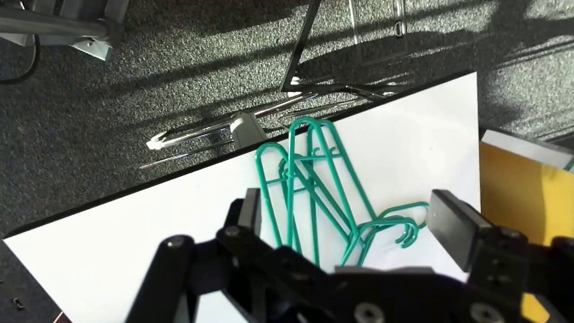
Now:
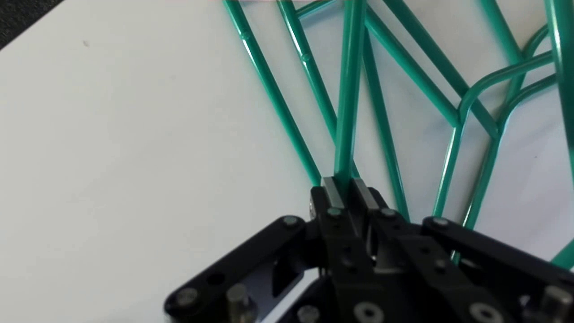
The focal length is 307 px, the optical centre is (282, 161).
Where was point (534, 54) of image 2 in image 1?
[383, 217]
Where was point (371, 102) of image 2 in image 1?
[312, 228]
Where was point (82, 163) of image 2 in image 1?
[173, 237]
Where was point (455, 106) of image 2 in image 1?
[348, 234]
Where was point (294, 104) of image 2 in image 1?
[279, 226]
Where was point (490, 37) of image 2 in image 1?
[365, 210]
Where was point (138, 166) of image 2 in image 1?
[199, 241]
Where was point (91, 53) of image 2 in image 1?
[199, 194]
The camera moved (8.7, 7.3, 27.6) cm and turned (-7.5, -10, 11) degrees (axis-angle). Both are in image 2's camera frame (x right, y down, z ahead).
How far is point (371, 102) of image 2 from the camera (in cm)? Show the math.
Same point in image 1: (312, 228)
Lens distortion: small
Without the rotation = (312, 228) rotated by (7.5, 10, -11) degrees = (375, 176)
Parallax in y = 176 − 102 = 74 px
Pixels from centre = 176 − 161 = 15 px
Depth = (focal length × move down − pixels from centre × move ahead) / parallax = (307 × 7.3 − 15 × 27.6) / 74 = (2241.1 − 414) / 74 = 1827.1 / 74 = 24.7 cm
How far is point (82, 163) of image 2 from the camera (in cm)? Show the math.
Same point in image 1: (173, 237)
Lens distortion: small
Without the rotation = (173, 237) rotated by (7.5, 10, -11) degrees = (244, 206)
Parallax in x = 244 − 82 = 162 px
Pixels from centre = 244 − 282 = -38 px
Depth = (focal length × move right − pixels from centre × move ahead) / parallax = (307 × 8.7 − (-38) × 27.6) / 162 = (2670.9 − (-1048.8)) / 162 = 3719.7 / 162 = 23.0 cm
